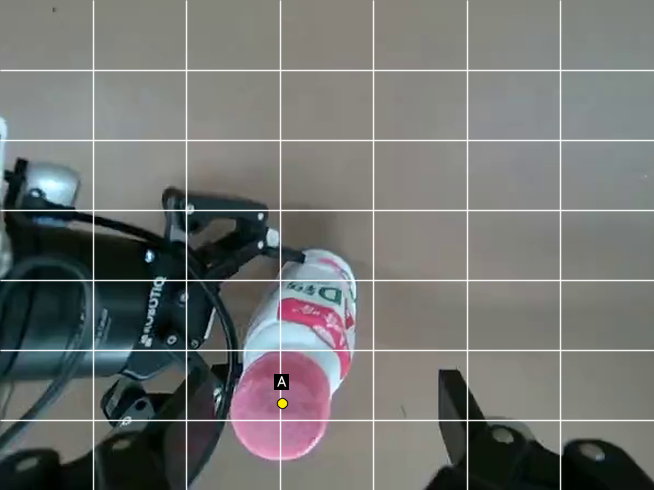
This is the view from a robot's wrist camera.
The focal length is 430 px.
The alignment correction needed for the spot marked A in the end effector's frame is 2.0 cm to the left and 1.9 cm down.
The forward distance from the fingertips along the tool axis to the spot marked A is 1.6 cm.
